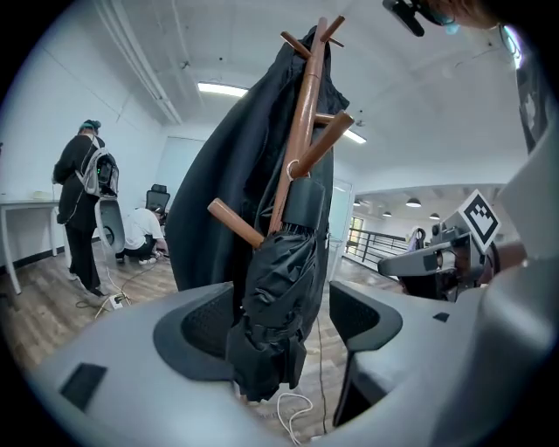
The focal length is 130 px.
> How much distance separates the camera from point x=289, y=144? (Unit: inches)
About 6.8 inches.
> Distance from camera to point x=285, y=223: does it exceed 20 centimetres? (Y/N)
N.
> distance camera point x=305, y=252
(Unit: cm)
About 10.6 centimetres.
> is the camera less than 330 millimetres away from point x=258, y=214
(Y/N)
Y.
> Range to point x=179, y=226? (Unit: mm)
About 194 millimetres.
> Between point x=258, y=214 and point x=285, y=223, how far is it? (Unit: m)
About 0.100 metres.
